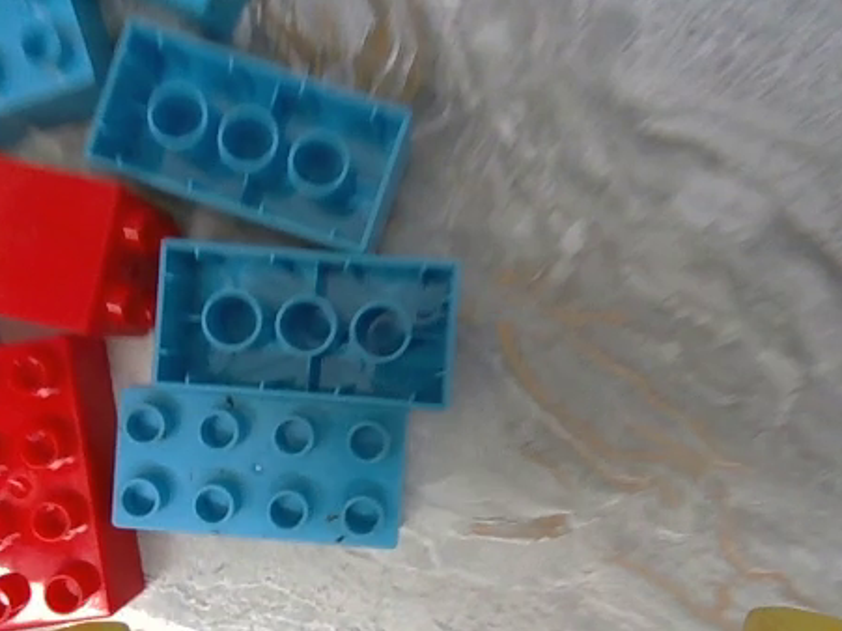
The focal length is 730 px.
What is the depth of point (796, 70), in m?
0.177
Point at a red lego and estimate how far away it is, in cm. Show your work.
Location: (36, 243)
Edge pixels: (26, 320), (60, 171)
Size in pixels = sqrt((60 - 26)^2 + (320 - 171)^2) = 153 px
Real size ≈ 3.1 cm
Depth = focal length * real size / size in pixels = 730 * 3.1 / 153 = 14.8 cm
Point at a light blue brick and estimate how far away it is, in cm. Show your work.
Location: (213, 126)
Edge pixels: (105, 91), (396, 187)
Size in pixels = sqrt((396 - 105)^2 + (187 - 91)^2) = 306 px
Real size ≈ 6.5 cm
Depth = focal length * real size / size in pixels = 730 * 6.5 / 306 = 15.5 cm
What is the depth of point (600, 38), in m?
0.177
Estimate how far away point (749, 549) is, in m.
0.179
